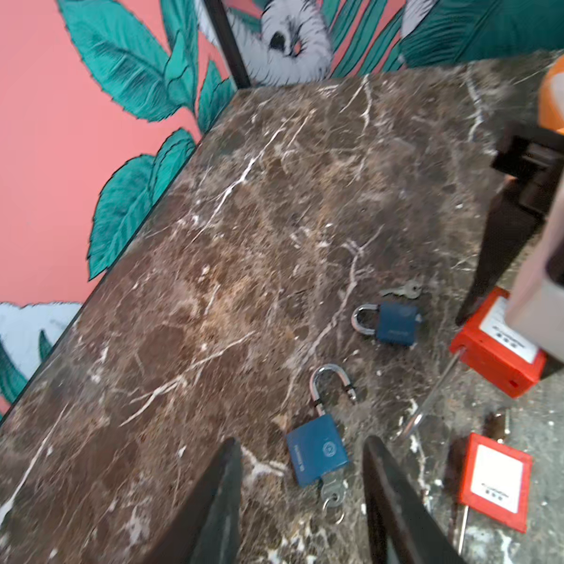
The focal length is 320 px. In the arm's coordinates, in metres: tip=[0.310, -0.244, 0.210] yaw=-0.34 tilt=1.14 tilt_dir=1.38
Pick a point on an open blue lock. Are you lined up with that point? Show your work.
Open blue lock: pixel (316, 459)
Going straight down, the gripper lands at: (374, 498)
Offset right in the image ≈ -0.042 m
Offset up in the image ≈ 0.025 m
Image right, in the arm's axes = (cos(yaw), sin(yaw)) = (cos(-0.34), sin(-0.34)) = (0.943, -0.333)
Image up, in the arm's axes = (-sin(yaw), cos(yaw)) = (0.333, 0.943)
Move = offset right × image right + offset up × image up = -0.042 × (0.943, -0.333) + 0.025 × (0.333, 0.943) = (-0.031, 0.038) m
New position = tip + move = (0.310, -0.244) + (-0.031, 0.038) = (0.279, -0.206) m
Length of the move = √((-0.031)² + 0.038²) = 0.049 m
Lined up (within 0.02 m)? 0.049 ≥ 0.02, so no
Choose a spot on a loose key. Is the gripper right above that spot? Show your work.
Loose key: pixel (401, 291)
Going straight down, the gripper lands at: (374, 498)
Offset right in the image ≈ 0.055 m
Offset up in the image ≈ 0.169 m
Image right, in the arm's axes = (cos(yaw), sin(yaw)) = (cos(-0.34), sin(-0.34)) = (0.943, -0.333)
Image up, in the arm's axes = (-sin(yaw), cos(yaw)) = (0.333, 0.943)
Move = offset right × image right + offset up × image up = 0.055 × (0.943, -0.333) + 0.169 × (0.333, 0.943) = (0.108, 0.141) m
New position = tip + move = (0.310, -0.244) + (0.108, 0.141) = (0.418, -0.103) m
Length of the move = √(0.108² + 0.141²) = 0.178 m
Lined up (within 0.02 m)? 0.178 ≥ 0.02, so no
